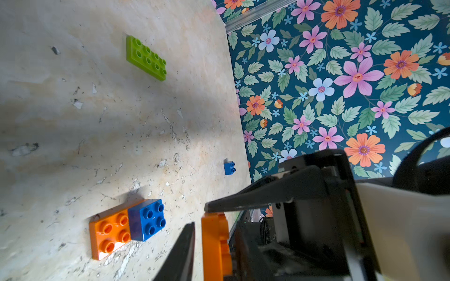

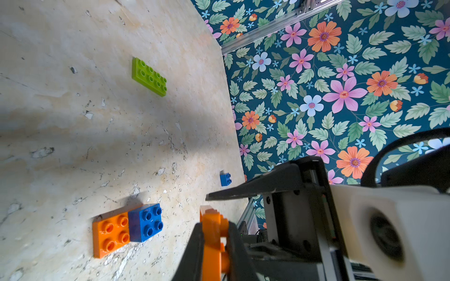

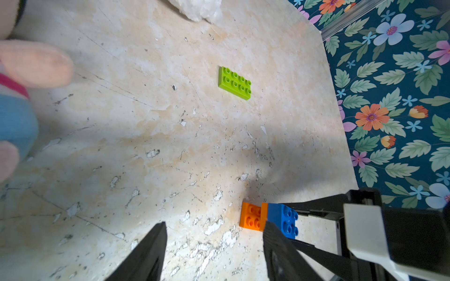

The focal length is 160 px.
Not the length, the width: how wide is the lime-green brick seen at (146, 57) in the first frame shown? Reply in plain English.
Approximately 3.1 centimeters.

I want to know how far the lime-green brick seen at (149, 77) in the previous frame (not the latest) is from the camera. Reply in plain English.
Roughly 25.0 centimeters.

